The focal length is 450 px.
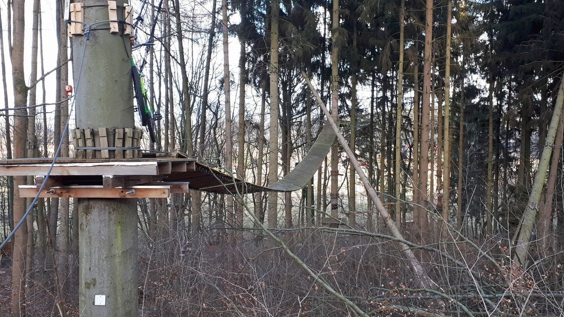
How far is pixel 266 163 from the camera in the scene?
12.5 m

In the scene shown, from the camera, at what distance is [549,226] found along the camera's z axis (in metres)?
8.02

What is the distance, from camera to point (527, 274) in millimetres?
3319

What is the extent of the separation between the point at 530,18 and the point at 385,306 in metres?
9.85

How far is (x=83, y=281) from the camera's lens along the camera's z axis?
3243 millimetres

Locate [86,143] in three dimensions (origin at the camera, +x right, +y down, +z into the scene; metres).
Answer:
(-1.41, -0.11, 3.21)

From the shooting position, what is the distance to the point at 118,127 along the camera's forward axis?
10.8 ft

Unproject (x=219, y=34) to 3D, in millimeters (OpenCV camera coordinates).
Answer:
(-1606, -3218, 11512)

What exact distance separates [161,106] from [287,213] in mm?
5810

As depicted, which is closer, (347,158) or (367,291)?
(367,291)

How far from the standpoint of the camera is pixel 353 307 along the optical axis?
348 cm

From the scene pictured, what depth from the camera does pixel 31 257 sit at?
6.92 metres

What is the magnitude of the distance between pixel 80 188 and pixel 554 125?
7.48 meters

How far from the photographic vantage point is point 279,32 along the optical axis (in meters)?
9.55

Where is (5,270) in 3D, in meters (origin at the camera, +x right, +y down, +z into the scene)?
(-5.18, 2.10, 8.33)

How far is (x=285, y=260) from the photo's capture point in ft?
20.2

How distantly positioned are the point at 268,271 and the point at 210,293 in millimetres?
1137

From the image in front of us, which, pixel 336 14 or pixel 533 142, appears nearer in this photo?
pixel 336 14

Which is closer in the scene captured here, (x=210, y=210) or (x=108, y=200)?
(x=108, y=200)

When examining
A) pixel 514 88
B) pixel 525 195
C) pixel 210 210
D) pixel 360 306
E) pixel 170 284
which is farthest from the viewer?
pixel 514 88

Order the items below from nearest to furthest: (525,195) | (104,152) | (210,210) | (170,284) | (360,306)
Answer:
(104,152), (360,306), (170,284), (210,210), (525,195)

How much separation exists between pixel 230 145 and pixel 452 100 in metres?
9.25

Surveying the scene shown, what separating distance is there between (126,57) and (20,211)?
133 inches
